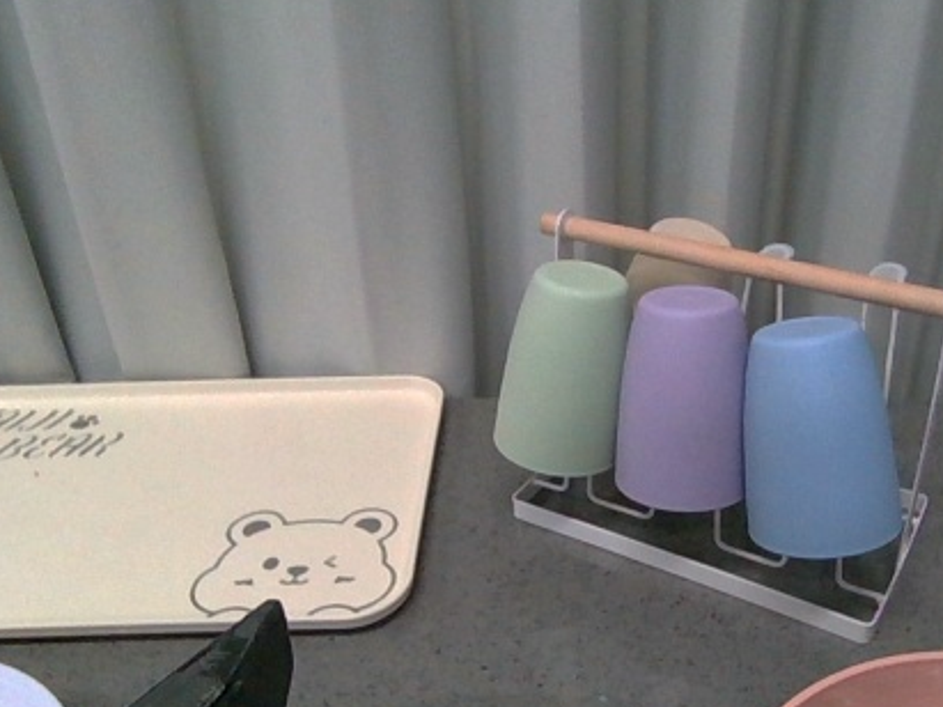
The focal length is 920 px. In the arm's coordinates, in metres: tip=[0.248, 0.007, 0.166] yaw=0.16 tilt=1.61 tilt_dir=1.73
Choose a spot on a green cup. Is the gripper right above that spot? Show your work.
Green cup: at (567, 340)
Going straight down, the gripper lands: below the image
Gap right in the image ≈ -0.014 m
Gap up in the image ≈ 0.373 m
Image right, in the arm's axes = (cos(yaw), sin(yaw)) = (cos(0.16), sin(0.16)) = (0.987, 0.159)
Image up, in the arm's axes = (-sin(yaw), cos(yaw)) = (-0.159, 0.987)
Move = gap right × image right + gap up × image up = -0.014 × (0.987, 0.159) + 0.373 × (-0.159, 0.987) = (-0.073, 0.366) m
Target = tip + move = (0.248, 0.007) + (-0.073, 0.366) = (0.175, 0.373) m
Length of the move = √((-0.073)² + 0.366²) = 0.373 m
Lined up (within 0.02 m)? 0.373 ≥ 0.02, so no
